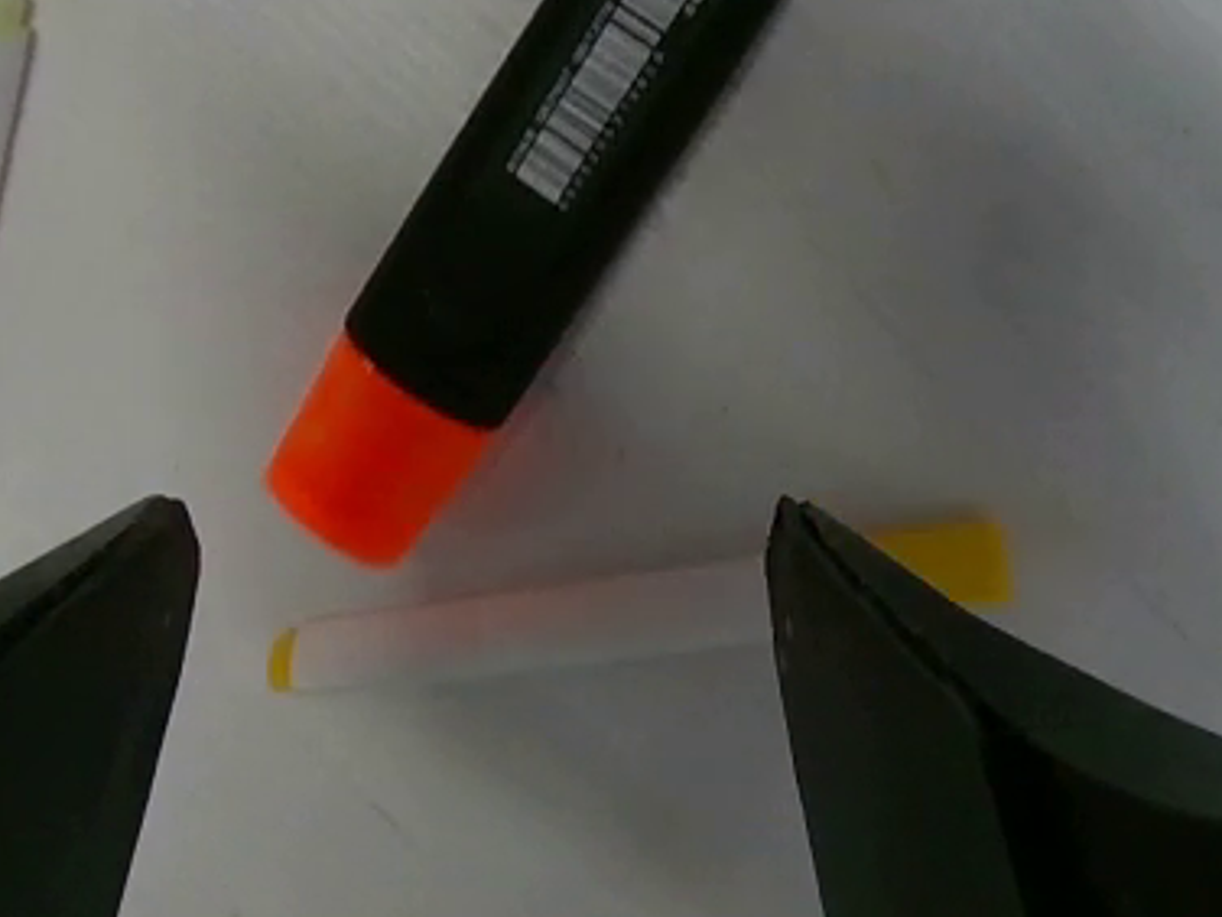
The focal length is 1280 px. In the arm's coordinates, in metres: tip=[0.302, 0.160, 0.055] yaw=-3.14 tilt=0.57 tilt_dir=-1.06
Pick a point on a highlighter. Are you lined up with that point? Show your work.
Highlighter: at (550, 190)
Spot straight below the gripper: (586, 384)
Offset right in the image ≈ -0.002 m
Offset up in the image ≈ 0.033 m
Image right, in the arm's axes = (cos(yaw), sin(yaw)) = (cos(-3.14), sin(-3.14)) = (-1.000, -0.002)
Image up, in the arm's axes = (-sin(yaw), cos(yaw)) = (0.002, -1.000)
Move = offset right × image right + offset up × image up = -0.002 × (-1.000, -0.002) + 0.033 × (0.002, -1.000) = (0.002, -0.033) m
Goal = tip + move = (0.302, 0.160) + (0.002, -0.033) = (0.304, 0.127) m
Length of the move = √(0.002² + (-0.033)²) = 0.033 m
Lined up (within 0.02 m)? 0.033 ≥ 0.02, so no
